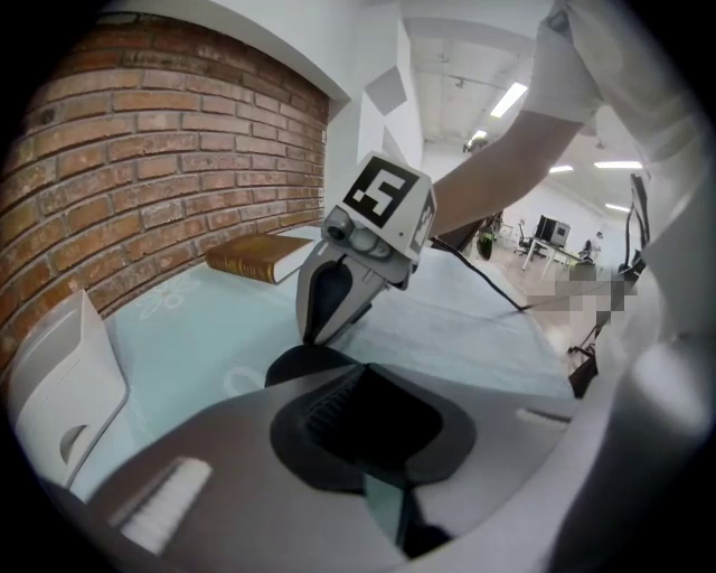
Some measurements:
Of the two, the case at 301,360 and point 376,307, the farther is point 376,307.
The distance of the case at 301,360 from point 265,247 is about 30.3cm.
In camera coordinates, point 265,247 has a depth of 34.2cm.
